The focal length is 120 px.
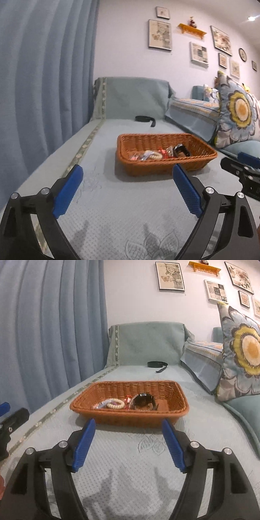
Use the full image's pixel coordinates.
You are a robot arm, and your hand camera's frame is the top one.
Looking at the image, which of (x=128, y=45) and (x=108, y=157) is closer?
(x=108, y=157)

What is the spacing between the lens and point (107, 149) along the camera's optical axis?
45.7 cm

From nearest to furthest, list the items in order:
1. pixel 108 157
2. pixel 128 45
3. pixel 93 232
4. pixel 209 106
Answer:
pixel 93 232 < pixel 108 157 < pixel 209 106 < pixel 128 45

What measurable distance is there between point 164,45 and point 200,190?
163.4 cm

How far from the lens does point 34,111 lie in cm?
37.6

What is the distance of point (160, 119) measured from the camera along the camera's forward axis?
1.22 metres

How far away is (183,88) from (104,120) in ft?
3.45

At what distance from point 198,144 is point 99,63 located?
1337mm

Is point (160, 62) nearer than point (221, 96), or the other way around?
point (221, 96)

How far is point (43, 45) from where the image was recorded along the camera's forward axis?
336 mm

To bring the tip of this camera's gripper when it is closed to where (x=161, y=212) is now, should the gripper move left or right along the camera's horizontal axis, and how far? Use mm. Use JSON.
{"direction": "right", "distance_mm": 61}

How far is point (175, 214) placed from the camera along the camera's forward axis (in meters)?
0.18

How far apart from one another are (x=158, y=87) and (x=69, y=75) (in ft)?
2.93

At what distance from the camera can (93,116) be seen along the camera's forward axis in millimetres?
1171

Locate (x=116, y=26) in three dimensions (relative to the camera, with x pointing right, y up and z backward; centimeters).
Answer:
(-16.6, 128.9, -112.9)

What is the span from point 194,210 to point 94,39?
62.11 inches

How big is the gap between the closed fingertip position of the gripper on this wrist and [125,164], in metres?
0.14

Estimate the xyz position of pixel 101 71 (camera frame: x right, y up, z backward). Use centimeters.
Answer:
(-32.9, 67.3, -127.5)

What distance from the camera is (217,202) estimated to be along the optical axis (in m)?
0.05

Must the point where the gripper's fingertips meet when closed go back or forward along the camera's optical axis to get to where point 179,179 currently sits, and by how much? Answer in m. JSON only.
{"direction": "back", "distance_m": 0.035}

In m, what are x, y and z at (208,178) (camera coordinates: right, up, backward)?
(0.221, -0.134, -0.273)

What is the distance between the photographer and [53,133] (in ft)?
1.86

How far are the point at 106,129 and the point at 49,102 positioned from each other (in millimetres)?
385

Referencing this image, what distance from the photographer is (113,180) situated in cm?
28.2

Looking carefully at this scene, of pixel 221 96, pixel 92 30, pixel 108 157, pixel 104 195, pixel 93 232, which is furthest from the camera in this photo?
pixel 92 30

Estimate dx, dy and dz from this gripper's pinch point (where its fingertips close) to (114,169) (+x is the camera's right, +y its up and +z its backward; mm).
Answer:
(-40, -74, -199)

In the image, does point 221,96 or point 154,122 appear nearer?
point 221,96
